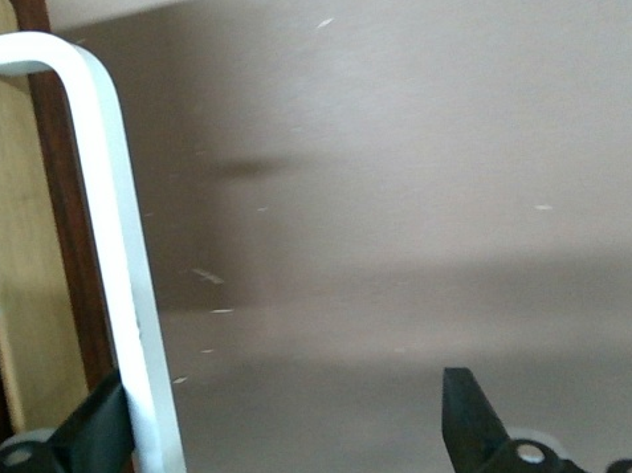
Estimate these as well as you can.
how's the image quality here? Dim, soft and a bit grainy
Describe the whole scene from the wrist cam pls A white curved bar, which looks like a handle, runs down the left side in front of a light wood panel with a dark brown edge. The rest of the view is mostly a plain grey-brown surface with soft shadows and a few small pale marks. Two black gripper fingers poke in at the bottom left and bottom right.
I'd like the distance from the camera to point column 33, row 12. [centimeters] 16.1 centimeters.
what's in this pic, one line A close view of a white bent bar by a wood panel with a dark edge, with black gripper fingers at the bottom and a scuffed grey-brown surface behind.
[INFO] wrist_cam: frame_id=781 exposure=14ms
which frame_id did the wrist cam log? The wrist cam logged frame_id 781.
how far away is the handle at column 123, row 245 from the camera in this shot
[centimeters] 12.7 centimeters.
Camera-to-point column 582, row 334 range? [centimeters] 26.1 centimeters.
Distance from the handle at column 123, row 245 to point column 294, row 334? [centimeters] 17.3 centimeters.
